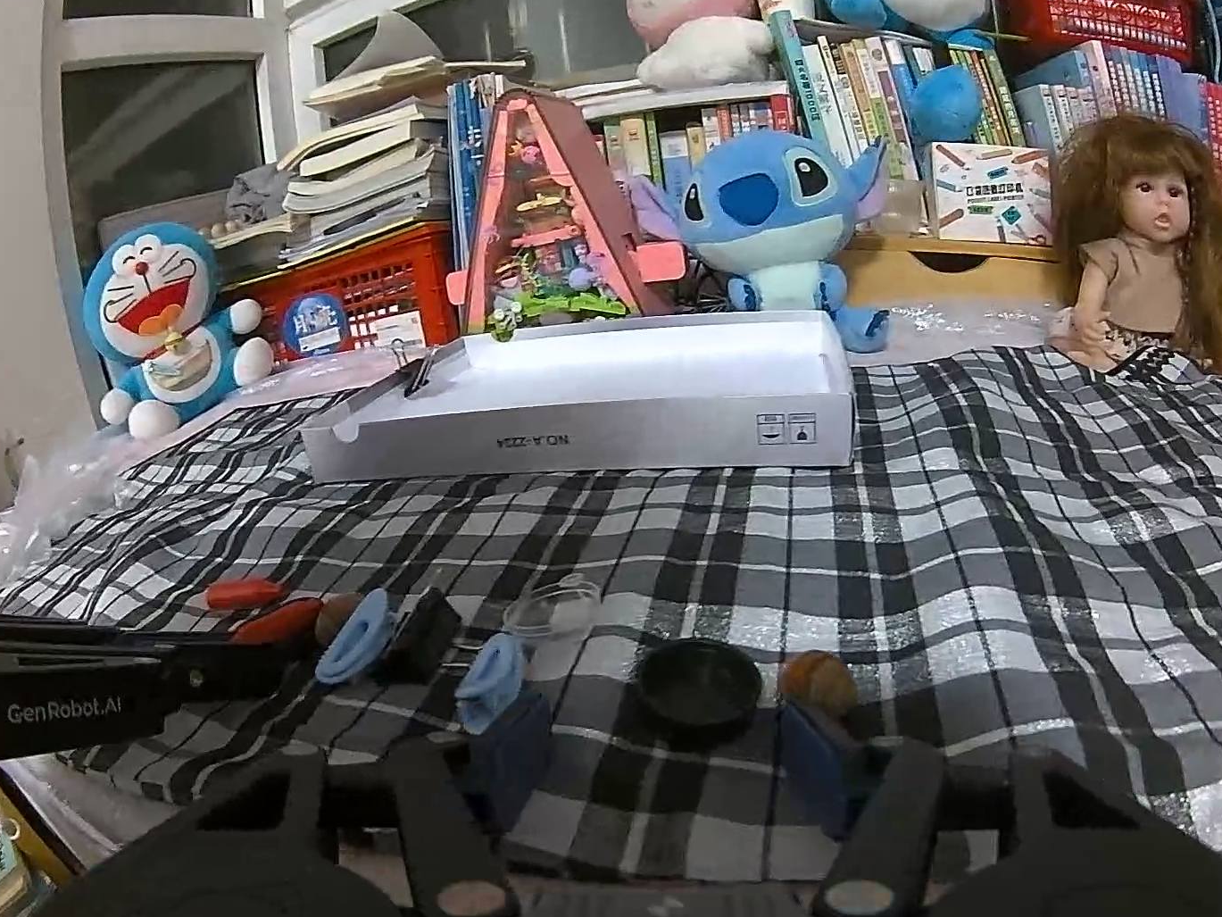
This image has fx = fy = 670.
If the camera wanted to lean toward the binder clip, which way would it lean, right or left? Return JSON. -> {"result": "left"}
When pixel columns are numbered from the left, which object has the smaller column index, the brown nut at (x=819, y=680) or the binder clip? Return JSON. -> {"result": "the binder clip"}
